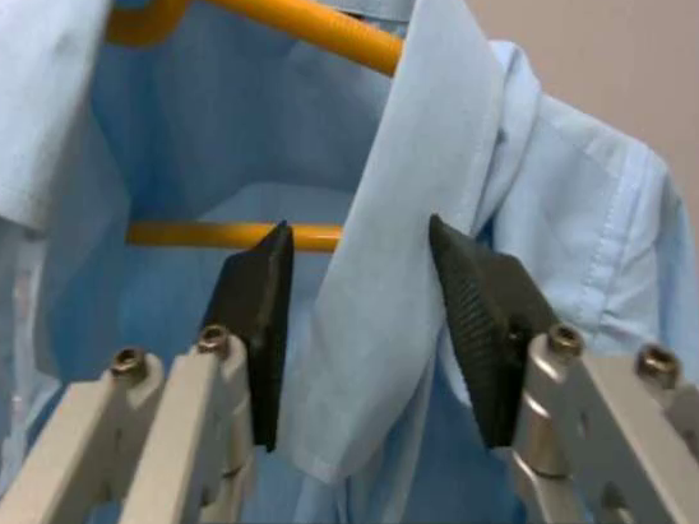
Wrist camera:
(1) Is the surface at (x=467, y=209) or is the surface at (x=697, y=111) the farther one from the camera?
Solution: The farther one is the surface at (x=697, y=111).
(2) In terms of depth, which comes first from the camera: the surface at (x=602, y=17) or the surface at (x=420, y=217)?
Solution: The surface at (x=420, y=217) is closer.
(3) Distance of the surface at (x=695, y=23) relative to the surface at (x=697, y=111), in mm? A rough figure will do.
Solution: approx 75mm
(4) Please estimate how far the surface at (x=501, y=13) lies from the surface at (x=420, y=217). In mm, please. A rough figure will do.
Solution: Straight line: 493mm.
(5) Need depth of the surface at (x=695, y=23) from the camera. In mm, please. A rough figure will do.
Solution: About 486mm from the camera.
